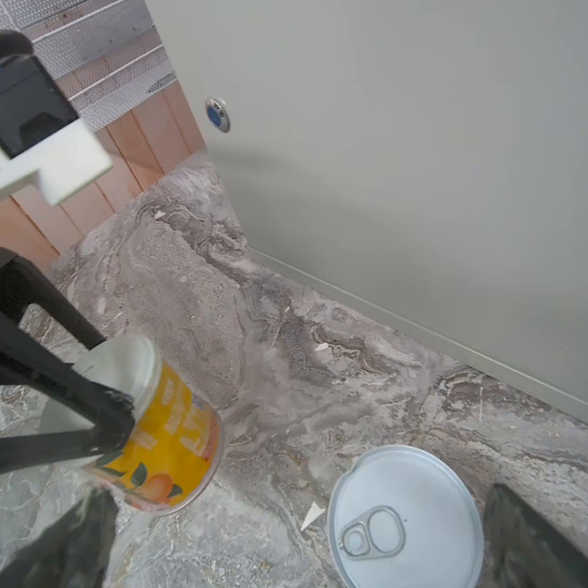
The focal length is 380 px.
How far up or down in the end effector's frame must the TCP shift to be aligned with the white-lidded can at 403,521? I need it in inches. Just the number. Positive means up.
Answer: -3.9
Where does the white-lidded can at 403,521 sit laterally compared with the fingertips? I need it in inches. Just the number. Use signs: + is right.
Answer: 2.2
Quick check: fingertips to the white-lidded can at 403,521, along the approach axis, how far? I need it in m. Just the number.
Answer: 0.060
